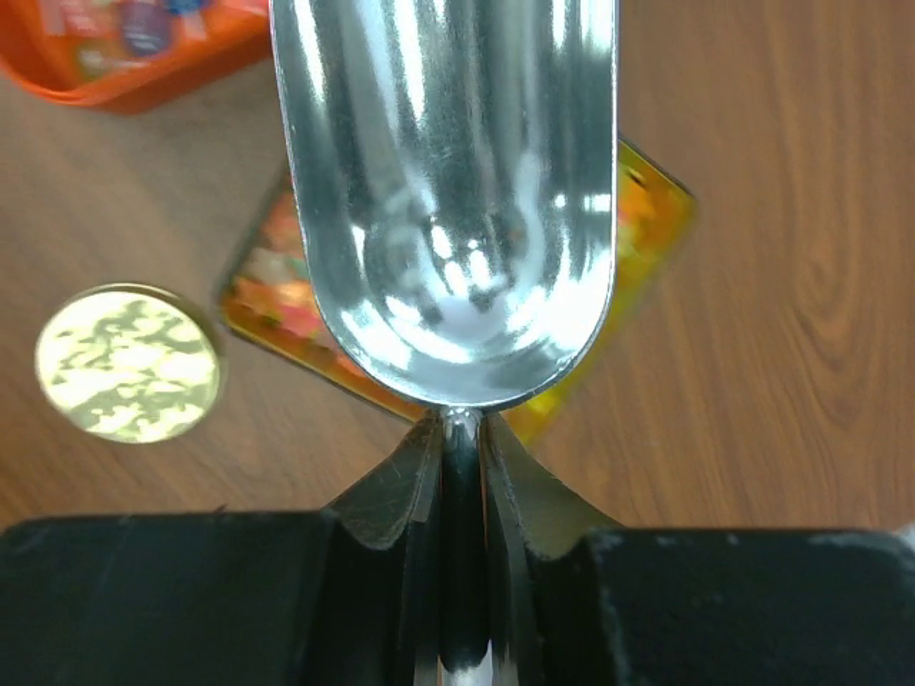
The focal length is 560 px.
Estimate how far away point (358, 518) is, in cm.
7.6
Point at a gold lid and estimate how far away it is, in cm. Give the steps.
Pixel: (129, 362)
Edge pixels: (75, 297), (178, 434)
Size in pixels = sqrt((178 - 75)^2 + (434 - 297)^2) = 171 px
Actual size ≈ 8.4 cm
Depth = focal length * actual size / size in pixels = 560 * 8.4 / 171 = 27.5 cm
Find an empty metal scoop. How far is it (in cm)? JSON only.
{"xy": [451, 200], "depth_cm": 11.3}
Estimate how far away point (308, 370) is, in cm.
31.4
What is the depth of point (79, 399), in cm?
28.2
